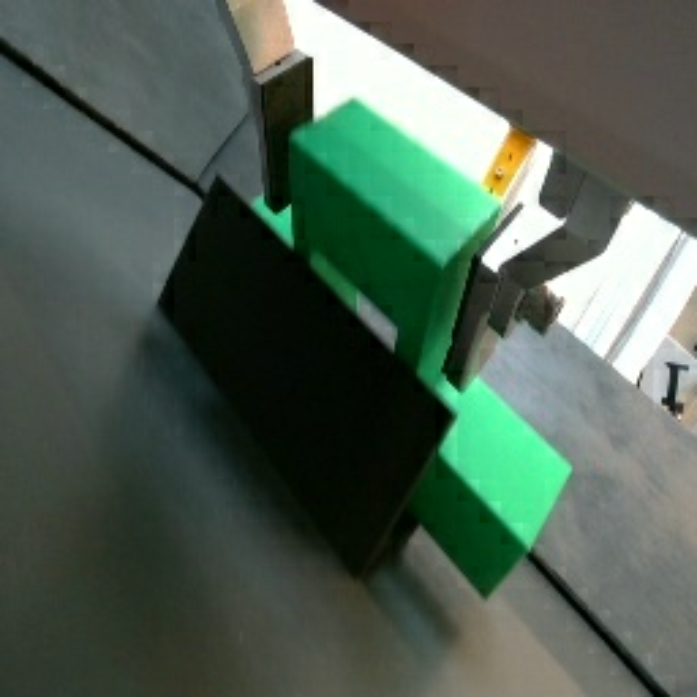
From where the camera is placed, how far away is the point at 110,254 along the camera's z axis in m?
0.18

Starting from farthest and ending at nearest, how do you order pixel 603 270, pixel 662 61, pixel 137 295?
pixel 603 270, pixel 137 295, pixel 662 61

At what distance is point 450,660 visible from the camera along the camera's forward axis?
0.13m

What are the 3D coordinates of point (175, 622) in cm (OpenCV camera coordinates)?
(-3.0, 3.7, 7.7)

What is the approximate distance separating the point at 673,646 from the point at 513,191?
391 millimetres

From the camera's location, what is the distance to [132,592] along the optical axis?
0.08m

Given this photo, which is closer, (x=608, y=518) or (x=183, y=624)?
(x=183, y=624)

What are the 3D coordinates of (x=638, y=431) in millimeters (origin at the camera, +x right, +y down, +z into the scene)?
(270, 54, 382)

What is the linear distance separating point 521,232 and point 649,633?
30.7 cm

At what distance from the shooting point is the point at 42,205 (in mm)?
171

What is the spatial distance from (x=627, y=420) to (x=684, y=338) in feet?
9.62

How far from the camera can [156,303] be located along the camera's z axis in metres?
0.18

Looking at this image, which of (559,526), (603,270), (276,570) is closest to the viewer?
(276,570)

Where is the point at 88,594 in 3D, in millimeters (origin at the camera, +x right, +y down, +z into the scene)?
(-42, 30, 70)

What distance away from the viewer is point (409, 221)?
4.62 inches

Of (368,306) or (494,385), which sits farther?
(368,306)

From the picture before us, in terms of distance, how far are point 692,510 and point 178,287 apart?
0.41m

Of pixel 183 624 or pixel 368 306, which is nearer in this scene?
pixel 183 624

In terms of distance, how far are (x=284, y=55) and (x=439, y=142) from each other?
0.49 metres

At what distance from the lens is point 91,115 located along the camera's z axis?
38.3 centimetres

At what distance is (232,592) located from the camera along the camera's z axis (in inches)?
3.63

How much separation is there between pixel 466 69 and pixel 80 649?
91mm

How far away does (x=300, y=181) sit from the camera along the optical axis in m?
0.14
